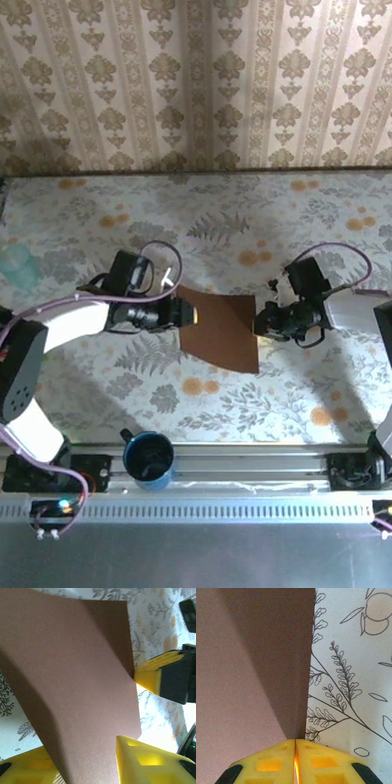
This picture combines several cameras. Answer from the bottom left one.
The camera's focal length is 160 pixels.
the sheet at (65, 677) target offset from the jaw tips (millimeters; positive means right and up and forward): [-25, 18, 58]
